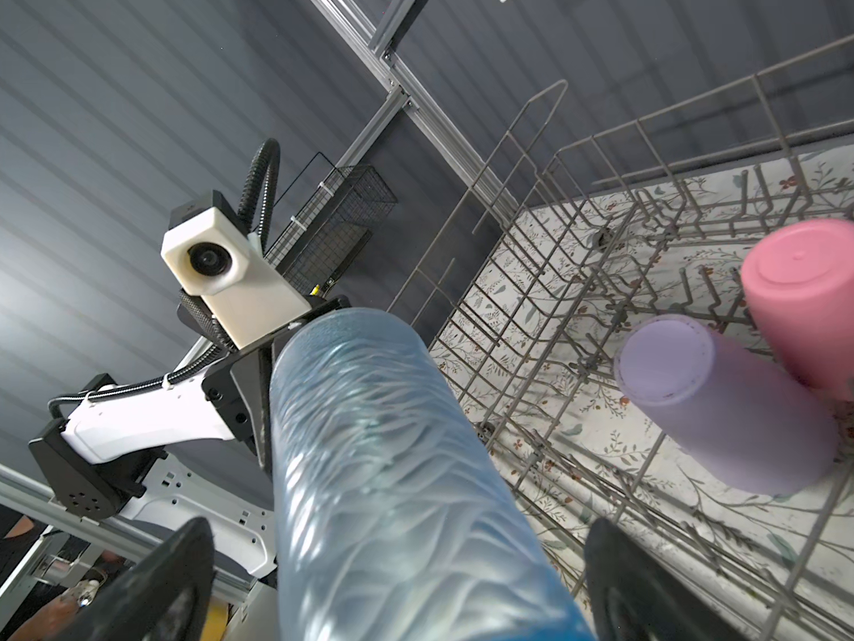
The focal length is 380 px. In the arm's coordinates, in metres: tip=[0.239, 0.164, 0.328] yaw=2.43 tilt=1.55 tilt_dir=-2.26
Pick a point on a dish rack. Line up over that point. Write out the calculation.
Dish rack: pixel (829, 570)
Going straight down, the gripper lands at: (394, 537)
Error right in the picture ≈ 0.088 m
Error up in the picture ≈ 0.085 m (measured parallel to the ground, though from here the point appears below the landing spot)
Picture right, in the arm's axes = (cos(yaw), sin(yaw)) = (cos(2.43), sin(2.43)) = (-0.757, 0.653)
Picture up, in the arm's axes = (-sin(yaw), cos(yaw)) = (-0.653, -0.757)
Move = error right × picture right + error up × picture up = 0.088 × (-0.757, 0.653) + 0.085 × (-0.653, -0.757) = (-0.122, -0.007) m
Target = tip + move = (0.239, 0.164) + (-0.122, -0.007) = (0.117, 0.157) m
Distance to move = √((-0.122)² + (-0.007)²) = 0.122 m
Lined up to begin with (within 0.02 m)? 0.122 ≥ 0.02, so no
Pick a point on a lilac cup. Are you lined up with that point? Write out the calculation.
Lilac cup: pixel (738, 414)
Going straight down, the gripper lands at: (394, 537)
Error right in the picture ≈ 0.100 m
Error up in the picture ≈ 0.110 m
Picture right, in the arm's axes = (cos(yaw), sin(yaw)) = (cos(2.43), sin(2.43)) = (-0.757, 0.653)
Picture up, in the arm's axes = (-sin(yaw), cos(yaw)) = (-0.653, -0.757)
Move = error right × picture right + error up × picture up = 0.100 × (-0.757, 0.653) + 0.110 × (-0.653, -0.757) = (-0.148, -0.018) m
Target = tip + move = (0.239, 0.164) + (-0.148, -0.018) = (0.091, 0.146) m
Distance to move = √((-0.148)² + (-0.018)²) = 0.149 m
Lined up (within 0.02 m)? 0.149 ≥ 0.02, so no
